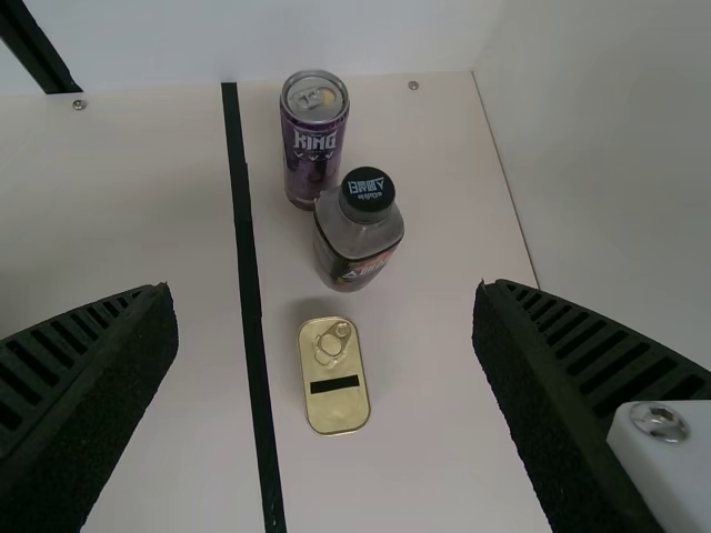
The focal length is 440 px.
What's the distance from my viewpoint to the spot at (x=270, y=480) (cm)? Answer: Approximately 39 cm
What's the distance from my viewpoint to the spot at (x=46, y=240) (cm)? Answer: Approximately 44 cm
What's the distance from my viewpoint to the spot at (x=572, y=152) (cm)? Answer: Approximately 41 cm
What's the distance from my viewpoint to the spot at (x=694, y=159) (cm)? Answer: Approximately 30 cm
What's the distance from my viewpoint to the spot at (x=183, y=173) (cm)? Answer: Approximately 48 cm
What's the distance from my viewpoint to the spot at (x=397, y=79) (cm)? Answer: Approximately 56 cm
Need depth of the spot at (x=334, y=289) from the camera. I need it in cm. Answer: Approximately 45 cm
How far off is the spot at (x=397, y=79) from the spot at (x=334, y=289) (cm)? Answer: Approximately 29 cm
